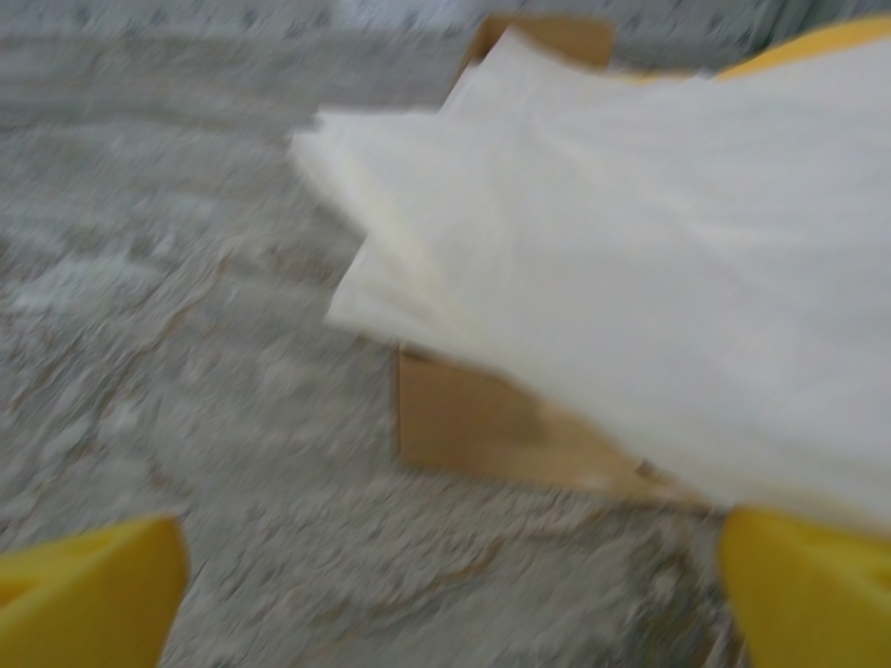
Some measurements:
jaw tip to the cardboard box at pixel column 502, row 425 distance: 5.1 centimetres.
